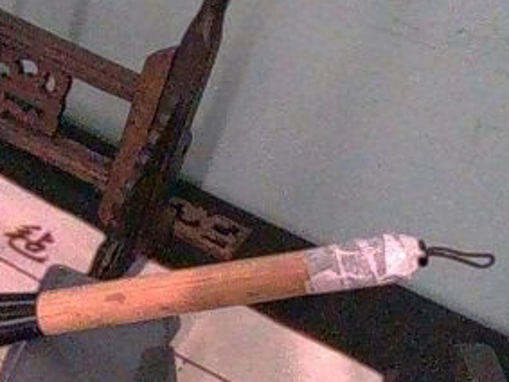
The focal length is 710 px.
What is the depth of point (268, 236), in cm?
44.7
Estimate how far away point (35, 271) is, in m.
0.337
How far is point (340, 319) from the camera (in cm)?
39.6
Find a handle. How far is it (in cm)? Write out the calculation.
Pixel: (380, 260)
Endpoints: (36, 316), (423, 253)
Span in the image = sqrt((423 - 36)^2 + (316 - 253)^2) = 392 px
Real span: about 11.6 cm
Distance from the camera = focal length * real span / span in the image = 710 * 11.6 / 392 = 21.0 cm
